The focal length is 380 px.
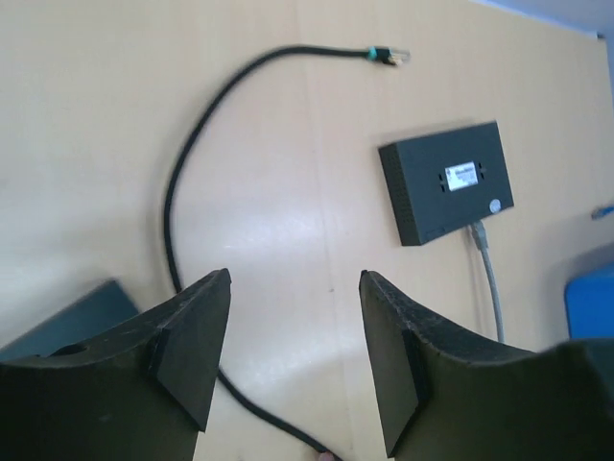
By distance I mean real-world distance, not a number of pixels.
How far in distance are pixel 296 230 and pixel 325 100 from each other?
4.68 inches

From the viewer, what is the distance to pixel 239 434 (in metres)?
0.28

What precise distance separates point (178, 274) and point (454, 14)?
0.41 meters

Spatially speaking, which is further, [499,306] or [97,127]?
[499,306]

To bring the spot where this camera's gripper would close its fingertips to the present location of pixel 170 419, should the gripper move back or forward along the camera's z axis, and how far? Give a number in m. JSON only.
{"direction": "back", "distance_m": 0.063}

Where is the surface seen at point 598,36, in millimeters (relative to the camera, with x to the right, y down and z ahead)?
(458, -317, 591)

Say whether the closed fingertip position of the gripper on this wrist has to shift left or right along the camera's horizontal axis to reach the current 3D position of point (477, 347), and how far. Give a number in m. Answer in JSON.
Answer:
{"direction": "right", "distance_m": 0.038}

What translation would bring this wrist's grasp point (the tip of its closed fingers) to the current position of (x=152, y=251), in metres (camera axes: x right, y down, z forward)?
(-0.102, -0.006, 0.105)

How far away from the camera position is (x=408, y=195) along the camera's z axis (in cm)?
34.3

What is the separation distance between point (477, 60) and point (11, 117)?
0.46 metres

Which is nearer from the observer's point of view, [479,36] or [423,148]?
[423,148]

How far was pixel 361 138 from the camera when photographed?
13.73 inches

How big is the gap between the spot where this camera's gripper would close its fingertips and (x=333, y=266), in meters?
0.18

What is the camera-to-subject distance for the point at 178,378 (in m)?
0.09

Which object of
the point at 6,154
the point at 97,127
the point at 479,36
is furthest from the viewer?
the point at 479,36

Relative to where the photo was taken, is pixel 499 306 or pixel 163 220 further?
pixel 499 306

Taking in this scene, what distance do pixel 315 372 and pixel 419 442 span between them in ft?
0.82

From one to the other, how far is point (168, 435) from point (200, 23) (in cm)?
28.4

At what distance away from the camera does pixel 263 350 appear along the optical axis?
0.959ft

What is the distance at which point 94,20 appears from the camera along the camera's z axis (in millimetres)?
243

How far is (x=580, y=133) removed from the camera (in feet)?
1.83

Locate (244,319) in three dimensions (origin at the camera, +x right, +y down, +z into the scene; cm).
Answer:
(-5.0, 6.3, 28.6)

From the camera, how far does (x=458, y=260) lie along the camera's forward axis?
408 mm

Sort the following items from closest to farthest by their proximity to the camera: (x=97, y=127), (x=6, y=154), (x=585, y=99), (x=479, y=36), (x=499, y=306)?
(x=6, y=154) < (x=97, y=127) < (x=499, y=306) < (x=479, y=36) < (x=585, y=99)

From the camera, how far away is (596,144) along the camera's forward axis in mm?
579

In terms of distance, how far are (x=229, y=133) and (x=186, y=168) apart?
44mm

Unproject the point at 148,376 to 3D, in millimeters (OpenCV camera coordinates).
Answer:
(-33, 28, 75)
